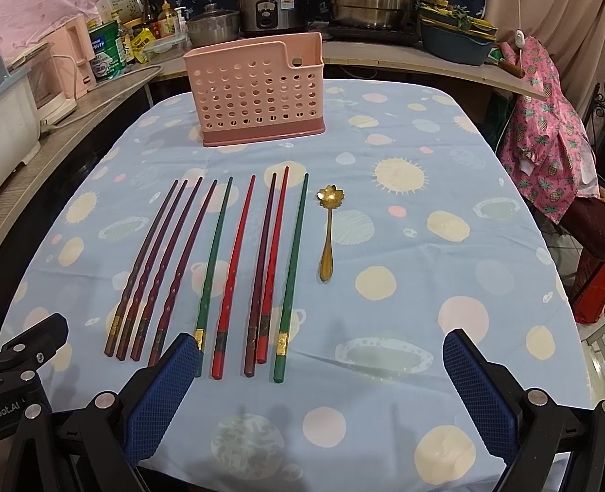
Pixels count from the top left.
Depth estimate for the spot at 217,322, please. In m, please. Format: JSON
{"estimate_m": 0.242}
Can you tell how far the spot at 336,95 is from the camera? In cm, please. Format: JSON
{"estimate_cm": 52.3}
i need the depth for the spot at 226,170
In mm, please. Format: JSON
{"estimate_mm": 378}
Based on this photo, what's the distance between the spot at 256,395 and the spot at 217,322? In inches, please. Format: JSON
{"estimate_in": 2.8}
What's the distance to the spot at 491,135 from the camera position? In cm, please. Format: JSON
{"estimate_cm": 82.0}
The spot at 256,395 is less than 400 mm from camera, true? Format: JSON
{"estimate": true}
